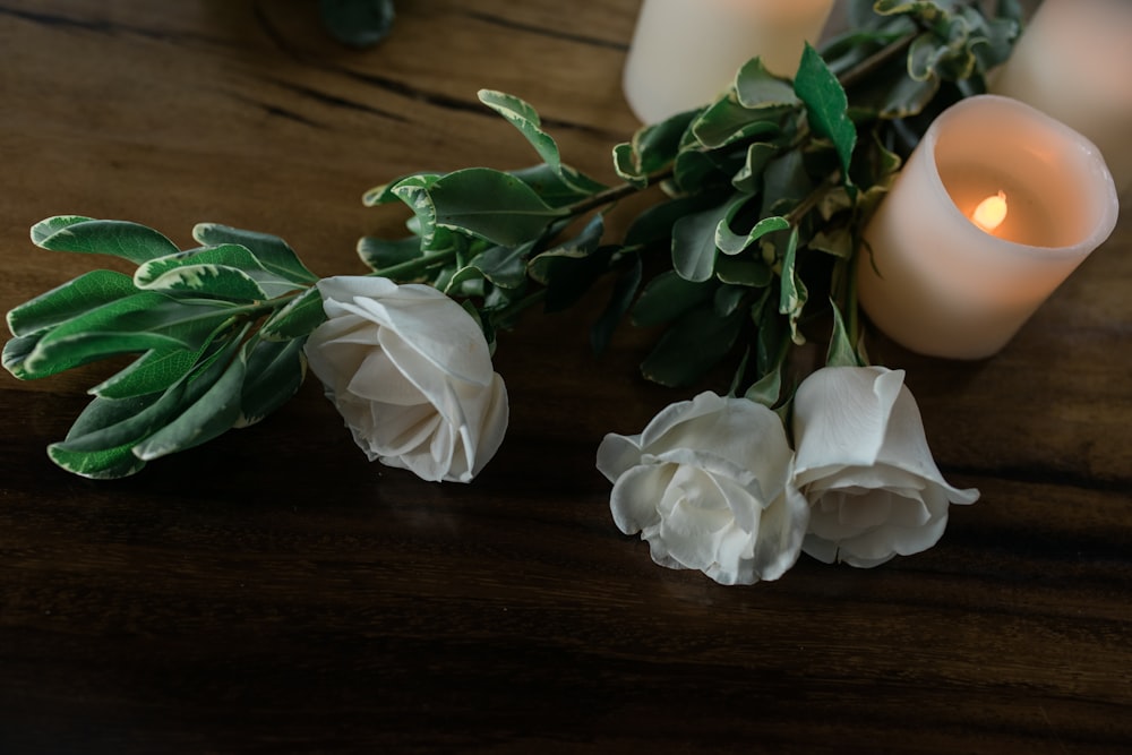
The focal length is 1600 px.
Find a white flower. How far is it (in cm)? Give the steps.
Position in the image: (709, 490)
Opposite edges: (611, 434), (799, 545)
Size in the image = √((799 − 611)² + (545 − 434)²) = 218 px
Actual size ≈ 7.0 cm
Distance = focal length × actual size ÷ size in the image = 1600 × 7.0 ÷ 218 = 51.4 cm
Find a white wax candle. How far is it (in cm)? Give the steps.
Position in the image: (952, 240)
Opposite edges: (889, 335), (1070, 129)
Size in the image = √((1070 − 889)² + (335 − 129)²) = 274 px
Actual size ≈ 10.2 cm
Distance = focal length × actual size ÷ size in the image = 1600 × 10.2 ÷ 274 = 59.6 cm
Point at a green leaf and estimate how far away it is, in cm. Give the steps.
Position in the image: (128, 332)
Opposite edges: (24, 361), (230, 307)
Size in the image = √((230 − 24)² + (361 − 307)²) = 213 px
Actual size ≈ 6.7 cm
Distance = focal length × actual size ÷ size in the image = 1600 × 6.7 ÷ 213 = 50.3 cm
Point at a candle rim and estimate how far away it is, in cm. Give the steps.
Position in the image: (1064, 135)
Opposite edges: (937, 117), (1114, 225)
Size in the image = √((1114 − 937)² + (225 − 117)²) = 207 px
Actual size ≈ 7.5 cm
Distance = focal length × actual size ÷ size in the image = 1600 × 7.5 ÷ 207 = 58.0 cm
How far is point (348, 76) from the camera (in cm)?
66.8
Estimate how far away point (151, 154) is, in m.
0.619
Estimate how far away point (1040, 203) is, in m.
0.606
